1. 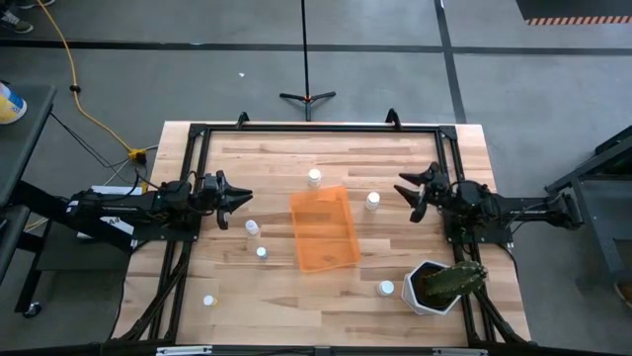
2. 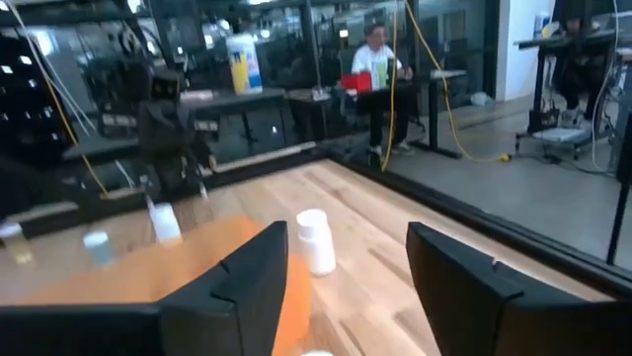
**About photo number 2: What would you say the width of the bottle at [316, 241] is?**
~0.1 ft

